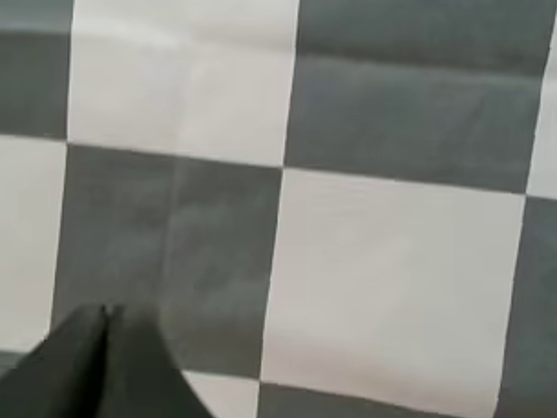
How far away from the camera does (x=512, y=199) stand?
477mm

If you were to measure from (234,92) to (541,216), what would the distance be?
214mm

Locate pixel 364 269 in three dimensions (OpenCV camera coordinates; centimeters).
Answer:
(5.6, 4.0, 49.5)

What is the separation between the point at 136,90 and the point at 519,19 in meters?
0.25

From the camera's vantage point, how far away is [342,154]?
1.581 feet

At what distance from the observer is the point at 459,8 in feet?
1.49

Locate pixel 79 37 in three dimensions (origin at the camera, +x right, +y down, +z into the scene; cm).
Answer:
(-13.7, -11.8, 46.9)

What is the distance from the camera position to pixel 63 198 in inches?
19.54

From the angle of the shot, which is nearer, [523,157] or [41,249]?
[523,157]

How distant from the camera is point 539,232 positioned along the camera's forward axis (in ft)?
1.57

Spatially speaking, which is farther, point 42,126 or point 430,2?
point 42,126

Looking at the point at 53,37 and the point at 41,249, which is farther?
the point at 41,249

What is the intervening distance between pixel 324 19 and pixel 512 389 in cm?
27.6

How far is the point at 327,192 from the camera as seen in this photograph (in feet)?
1.60

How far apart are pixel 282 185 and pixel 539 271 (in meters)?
0.17

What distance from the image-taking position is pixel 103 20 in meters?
0.47

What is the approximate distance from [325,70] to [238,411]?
0.25 m

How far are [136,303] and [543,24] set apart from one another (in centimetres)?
32.9

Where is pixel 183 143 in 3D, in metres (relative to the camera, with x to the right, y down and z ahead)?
(-0.067, -0.046, 0.488)

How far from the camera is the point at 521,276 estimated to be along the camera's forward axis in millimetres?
485

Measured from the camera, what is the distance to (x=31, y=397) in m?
0.08
